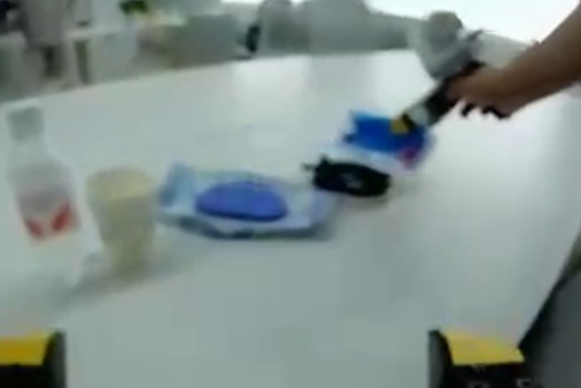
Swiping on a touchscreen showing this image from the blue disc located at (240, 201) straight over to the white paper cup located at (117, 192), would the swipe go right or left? Left
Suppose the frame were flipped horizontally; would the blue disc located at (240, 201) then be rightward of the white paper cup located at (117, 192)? No
